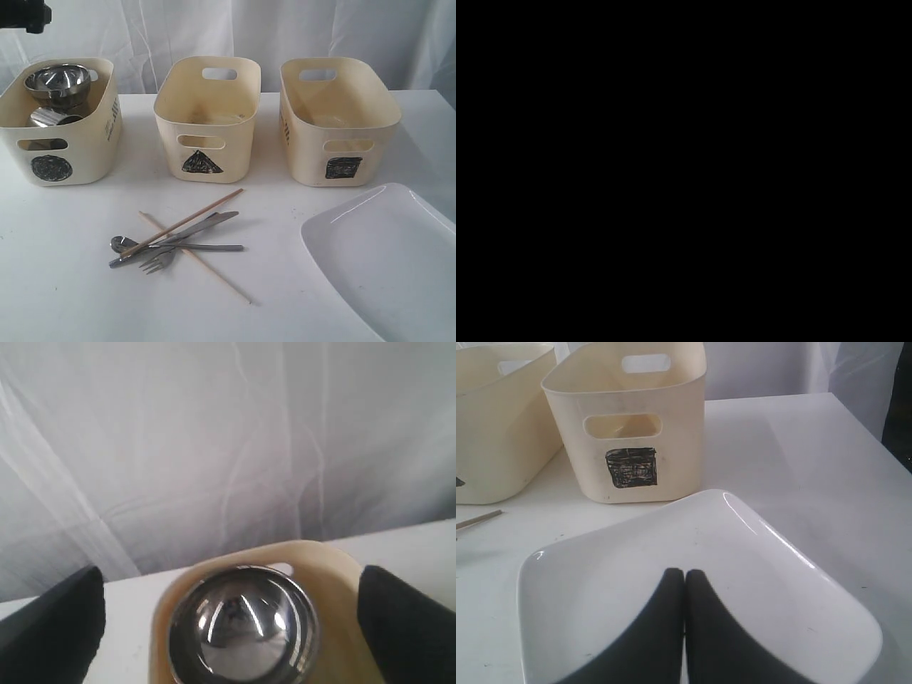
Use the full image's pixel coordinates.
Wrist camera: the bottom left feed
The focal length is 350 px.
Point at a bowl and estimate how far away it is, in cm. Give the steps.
Pixel: (242, 628)
Edge pixels: (171, 624), (317, 624)
Apparent size = 317 - 171 = 146 px
True size ≈ 11.7 cm
Depth = focal length × true size / apparent size = 350 × 11.7 / 146 = 28.0 cm
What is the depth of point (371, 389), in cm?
39.5
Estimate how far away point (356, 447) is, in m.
0.45
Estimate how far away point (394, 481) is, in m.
0.51
